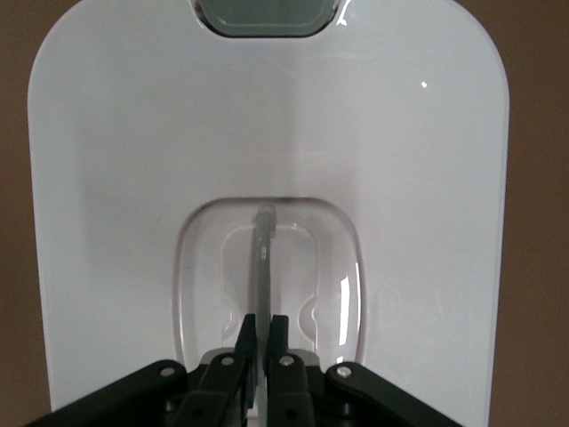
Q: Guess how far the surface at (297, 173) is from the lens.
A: 15.9 centimetres or so.
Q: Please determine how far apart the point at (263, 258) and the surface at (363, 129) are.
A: Around 7.5 centimetres, point to point.
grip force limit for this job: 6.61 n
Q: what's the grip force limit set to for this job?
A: 6.61 n
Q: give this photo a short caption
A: black gripper over a glossy white plastic lid
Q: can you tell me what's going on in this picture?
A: a black gripper reaches toward a glossy white plastic object with rounded corners and a recessed panel, set against a plain brown background.
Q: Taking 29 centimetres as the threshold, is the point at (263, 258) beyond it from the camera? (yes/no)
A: No.
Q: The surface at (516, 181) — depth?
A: I'd estimate 17.6 centimetres.
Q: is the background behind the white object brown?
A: yes, it's brown
